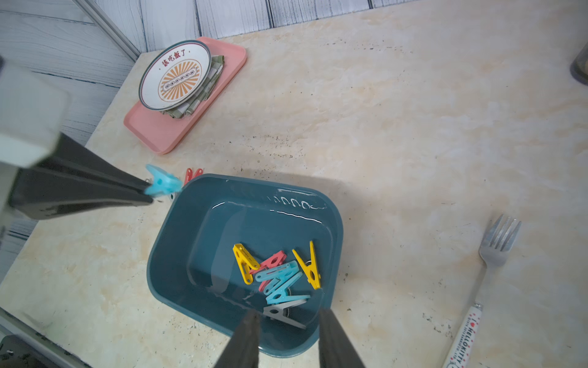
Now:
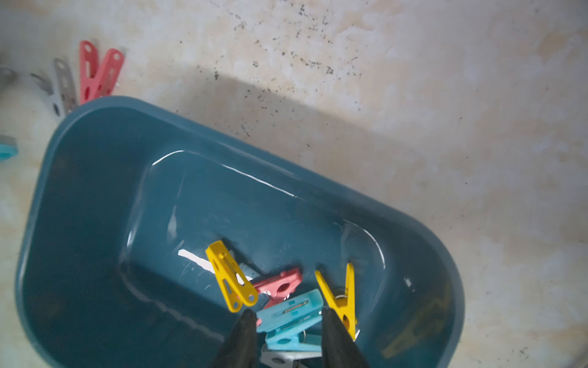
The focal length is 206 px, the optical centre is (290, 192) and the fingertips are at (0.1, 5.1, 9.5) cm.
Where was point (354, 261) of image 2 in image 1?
[314, 240]
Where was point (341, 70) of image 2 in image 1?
[296, 155]
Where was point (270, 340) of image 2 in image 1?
[268, 298]
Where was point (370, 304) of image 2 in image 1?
[326, 263]
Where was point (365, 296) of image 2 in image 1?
[324, 260]
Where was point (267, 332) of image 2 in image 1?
[267, 294]
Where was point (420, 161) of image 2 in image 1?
[340, 183]
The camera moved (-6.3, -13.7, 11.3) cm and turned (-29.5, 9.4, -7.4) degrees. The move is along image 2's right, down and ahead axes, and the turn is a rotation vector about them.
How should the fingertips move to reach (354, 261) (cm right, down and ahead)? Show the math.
In image 1: (314, 240)
Lens distortion: small
With the camera's turn undone = (314, 240) rotated by (29.5, -9.4, 7.4) degrees = (280, 132)
Parallax in y = 132 - 261 = -129 px
Pixels from centre = 132 - 192 = -60 px
Depth = (focal length * move down - pixels from centre * move ahead) / parallax = (206 * (-13.7) - (-60) * 11.3) / (-129) = (-2822.2 - (-678)) / (-129) = -2144.2 / (-129) = 16.6 cm
Right of the camera: about 5.2 cm
Down from the camera: about 5.1 cm
From the fingertips = (right, down, depth) - fingertips = (5.2, 5.1, 16.6) - (0.1, 5.1, 9.5) = (5.1, 0.0, 7.1) cm
Would the fingertips close on that exact spot? no
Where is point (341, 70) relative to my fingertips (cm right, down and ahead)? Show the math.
In image 1: (296, 155)
Lens distortion: small
With the camera's turn undone = (296, 155) rotated by (29.5, -9.4, 7.4) degrees = (273, 19)
Parallax in x = 273 - 341 = -68 px
Pixels from centre = 273 - 290 = -17 px
Depth = (focal length * move right - pixels from centre * move ahead) / parallax = (206 * (-6.3) - (-17) * 11.3) / (-68) = (-1297.8 - (-192.1)) / (-68) = -1105.7 / (-68) = 16.3 cm
Right of the camera: about 4.0 cm
Down from the camera: about -9.1 cm
From the fingertips = (right, down, depth) - fingertips = (4.0, -9.1, 16.3) - (0.1, 5.1, 9.5) = (3.9, -14.2, 6.8) cm
Would the fingertips close on that exact spot? no
